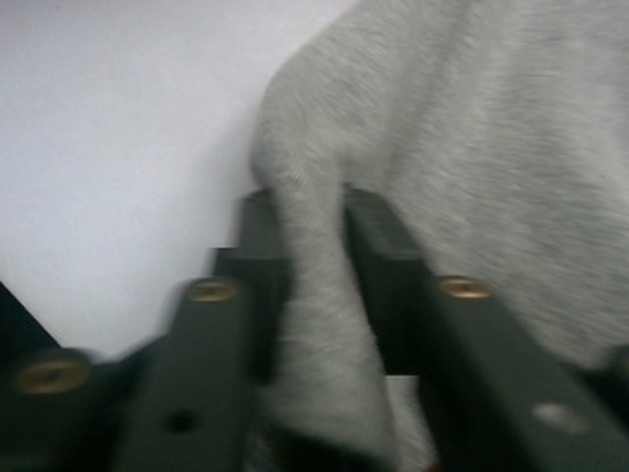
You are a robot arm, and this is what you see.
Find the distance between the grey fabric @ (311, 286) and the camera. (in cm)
8.4 centimeters.
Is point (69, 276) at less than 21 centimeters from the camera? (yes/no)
Yes.
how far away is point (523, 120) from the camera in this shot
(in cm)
13.3 centimeters.
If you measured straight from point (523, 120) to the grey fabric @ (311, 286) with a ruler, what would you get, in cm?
9.2 centimeters.
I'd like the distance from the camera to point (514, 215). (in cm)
11.3 centimeters.
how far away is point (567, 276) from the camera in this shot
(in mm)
106 millimeters.
